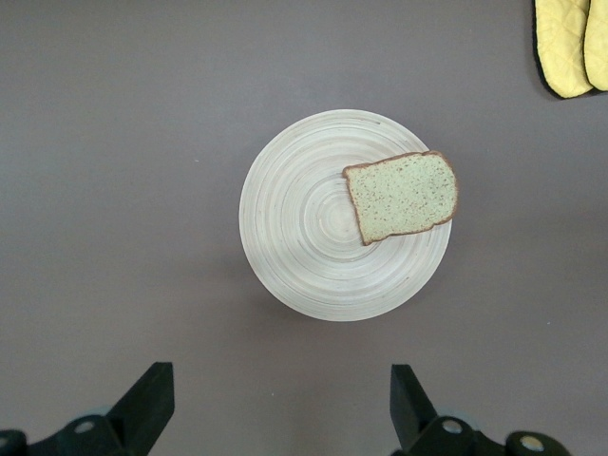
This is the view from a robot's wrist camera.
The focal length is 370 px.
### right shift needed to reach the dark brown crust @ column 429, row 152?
yes

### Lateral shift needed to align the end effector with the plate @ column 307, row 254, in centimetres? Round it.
1 centimetre right

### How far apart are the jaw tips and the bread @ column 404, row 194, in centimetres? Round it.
38 centimetres

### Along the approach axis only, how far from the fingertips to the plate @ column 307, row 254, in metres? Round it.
0.38 metres

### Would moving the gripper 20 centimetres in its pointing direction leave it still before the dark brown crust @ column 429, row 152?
yes

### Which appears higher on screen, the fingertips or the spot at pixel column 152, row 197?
the spot at pixel column 152, row 197

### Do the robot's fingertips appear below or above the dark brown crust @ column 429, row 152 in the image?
below

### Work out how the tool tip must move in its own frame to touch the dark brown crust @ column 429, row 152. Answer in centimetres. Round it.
right by 17 centimetres / up by 14 centimetres / forward by 33 centimetres

